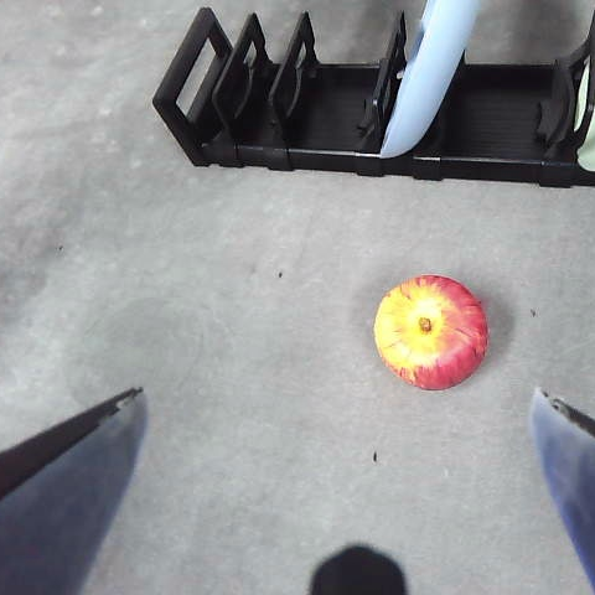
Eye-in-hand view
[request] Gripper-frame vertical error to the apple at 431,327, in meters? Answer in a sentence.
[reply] For the arm to point straight at the apple at 431,327, its up/down shift in the gripper's own frame is 0.069 m down.
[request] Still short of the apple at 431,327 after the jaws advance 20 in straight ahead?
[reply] No
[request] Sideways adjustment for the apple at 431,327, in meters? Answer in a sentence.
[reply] The side-to-side move that centers the gripper on the apple at 431,327 is 0.050 m to the right.
